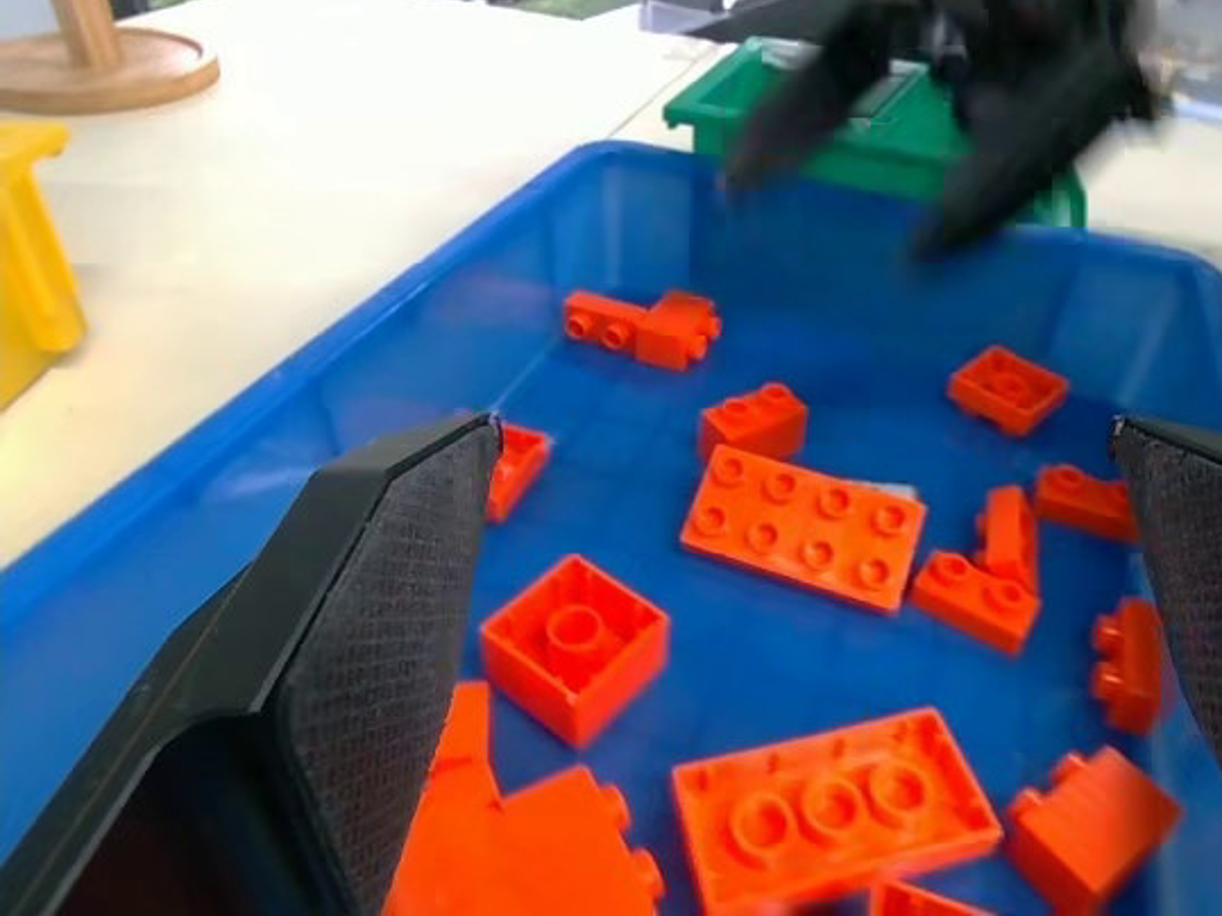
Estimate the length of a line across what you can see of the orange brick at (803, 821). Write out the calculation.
True span ≈ 6.0 cm
Endpoints: (687, 849), (976, 781)
Span in the image = √((976 − 687)² + (849 − 781)²) = 297 px
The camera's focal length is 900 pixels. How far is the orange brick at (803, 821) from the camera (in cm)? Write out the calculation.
Depth = focal length × true span / span in the image = 900 × 6.0 / 297 = 18.2 cm
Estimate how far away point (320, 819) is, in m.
0.06
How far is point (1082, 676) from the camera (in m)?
0.22
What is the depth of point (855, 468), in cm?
27.8
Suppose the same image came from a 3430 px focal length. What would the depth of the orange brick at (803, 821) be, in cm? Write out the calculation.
Depth = focal length × true span / span in the image = 3430 × 6.0 / 297 = 69.3 cm
